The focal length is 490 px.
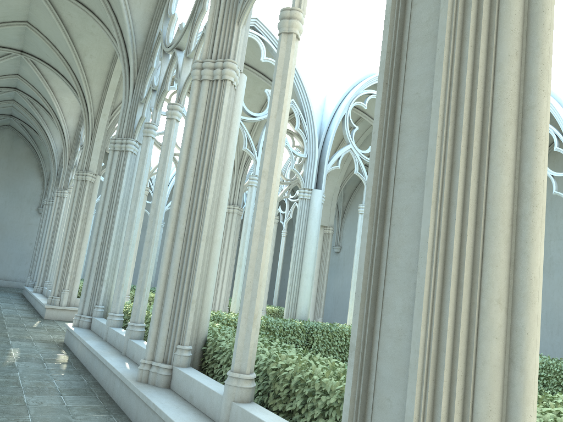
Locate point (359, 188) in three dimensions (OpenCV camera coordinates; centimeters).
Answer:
(375, -107, 2352)

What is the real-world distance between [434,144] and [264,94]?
44.1 feet

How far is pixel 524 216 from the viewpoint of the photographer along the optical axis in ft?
6.88

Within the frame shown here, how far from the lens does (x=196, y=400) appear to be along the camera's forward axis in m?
4.48

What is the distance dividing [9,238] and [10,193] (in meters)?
2.21

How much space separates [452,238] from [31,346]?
8382mm

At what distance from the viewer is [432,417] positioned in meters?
2.03

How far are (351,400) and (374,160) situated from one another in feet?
3.99

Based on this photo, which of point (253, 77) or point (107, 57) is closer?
point (107, 57)

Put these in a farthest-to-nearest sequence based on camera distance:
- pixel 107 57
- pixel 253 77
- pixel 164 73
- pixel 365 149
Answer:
pixel 365 149
pixel 253 77
pixel 107 57
pixel 164 73

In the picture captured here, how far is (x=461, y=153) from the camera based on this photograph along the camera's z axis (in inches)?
86.1

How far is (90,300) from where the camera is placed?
9.19m

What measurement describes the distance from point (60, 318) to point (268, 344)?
9676 mm

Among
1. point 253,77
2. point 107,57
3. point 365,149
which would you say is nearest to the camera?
point 107,57

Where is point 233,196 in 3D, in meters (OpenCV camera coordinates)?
(-1.57, -0.46, 16.06)

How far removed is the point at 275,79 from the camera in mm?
4401

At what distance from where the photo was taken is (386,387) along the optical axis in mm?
2291

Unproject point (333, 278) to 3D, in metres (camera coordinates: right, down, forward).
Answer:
(2.54, 3.32, 23.84)

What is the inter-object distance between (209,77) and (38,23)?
992 cm

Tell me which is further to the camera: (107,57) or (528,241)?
(107,57)

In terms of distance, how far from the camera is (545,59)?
220 centimetres

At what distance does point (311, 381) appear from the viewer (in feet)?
12.0

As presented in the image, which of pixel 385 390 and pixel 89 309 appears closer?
pixel 385 390
